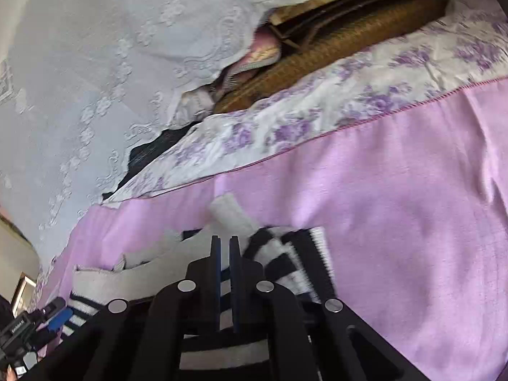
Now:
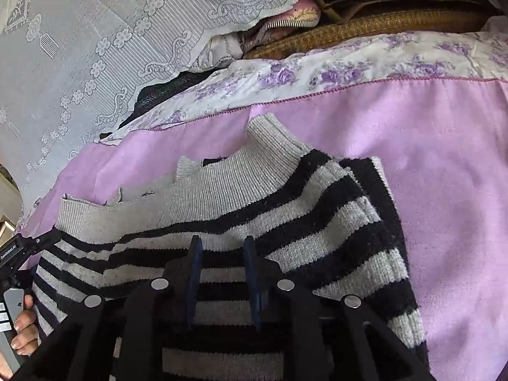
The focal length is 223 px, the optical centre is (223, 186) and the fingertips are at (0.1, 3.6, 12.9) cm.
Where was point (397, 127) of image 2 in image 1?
[343, 182]
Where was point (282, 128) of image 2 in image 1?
[236, 208]
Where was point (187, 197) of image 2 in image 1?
[173, 268]
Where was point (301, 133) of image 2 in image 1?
[256, 201]
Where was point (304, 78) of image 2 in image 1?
[259, 138]
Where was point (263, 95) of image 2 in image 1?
[226, 161]
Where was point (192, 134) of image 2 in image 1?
[173, 204]
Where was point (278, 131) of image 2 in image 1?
[232, 212]
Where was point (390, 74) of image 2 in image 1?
[338, 120]
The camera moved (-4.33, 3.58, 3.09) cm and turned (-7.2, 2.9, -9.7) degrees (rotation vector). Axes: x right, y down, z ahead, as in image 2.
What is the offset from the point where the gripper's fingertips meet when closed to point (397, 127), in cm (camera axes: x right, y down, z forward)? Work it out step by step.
In image 1: (343, 182)
Lens distortion: too large to triangulate
Estimated depth ≈ 11.6 cm
Right of the camera ≈ 12.1 cm
Down from the camera ≈ -4.1 cm
From the fingertips = (right, down, depth) − fingertips = (12.1, -4.1, 11.6) − (0.1, 3.6, 12.9) = (12.0, -7.7, -1.3) cm
Between the fingers? no
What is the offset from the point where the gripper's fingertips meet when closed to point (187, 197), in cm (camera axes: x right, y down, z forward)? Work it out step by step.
In image 1: (173, 268)
Lens distortion: too large to triangulate
Estimated depth ≈ 18.6 cm
Right of the camera = (x − centre x) × depth ÷ focal length = (187 − 223) × 18.6 ÷ 223 = -3.0 cm
Down from the camera = (y − centre y) × depth ÷ focal length = (197 − 186) × 18.6 ÷ 223 = 0.9 cm
From the fingertips = (right, down, depth) − fingertips = (-3.0, 0.9, 18.6) − (0.1, 3.6, 12.9) = (-3.1, -2.7, 5.7) cm
Between the fingers? no
